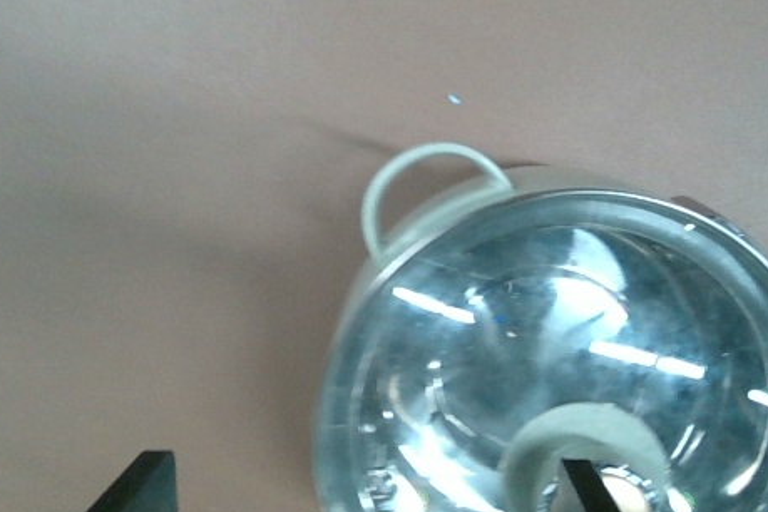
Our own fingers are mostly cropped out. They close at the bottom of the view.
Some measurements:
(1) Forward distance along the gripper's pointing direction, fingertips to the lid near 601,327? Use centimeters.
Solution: about 23 cm
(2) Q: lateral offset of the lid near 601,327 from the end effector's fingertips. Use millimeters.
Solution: right 128 mm
